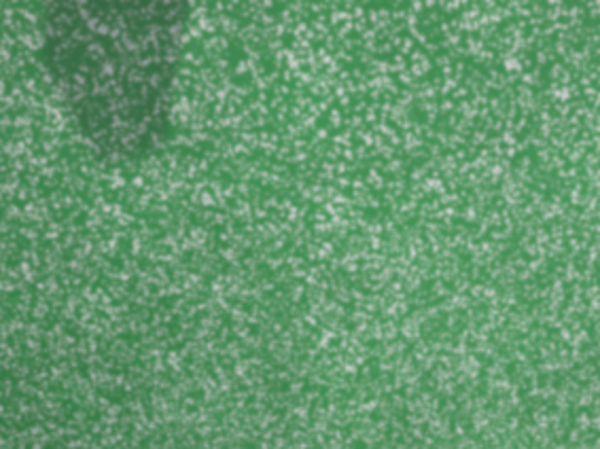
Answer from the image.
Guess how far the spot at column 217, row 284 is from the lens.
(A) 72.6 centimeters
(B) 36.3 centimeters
B
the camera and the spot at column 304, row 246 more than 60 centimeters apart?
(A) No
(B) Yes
A
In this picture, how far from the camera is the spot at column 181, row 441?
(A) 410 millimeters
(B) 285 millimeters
A
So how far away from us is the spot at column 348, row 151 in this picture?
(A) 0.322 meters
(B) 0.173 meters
A
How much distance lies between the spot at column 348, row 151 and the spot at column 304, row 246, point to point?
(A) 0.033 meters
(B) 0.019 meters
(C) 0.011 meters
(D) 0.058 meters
D
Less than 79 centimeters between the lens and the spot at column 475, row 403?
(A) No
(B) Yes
B
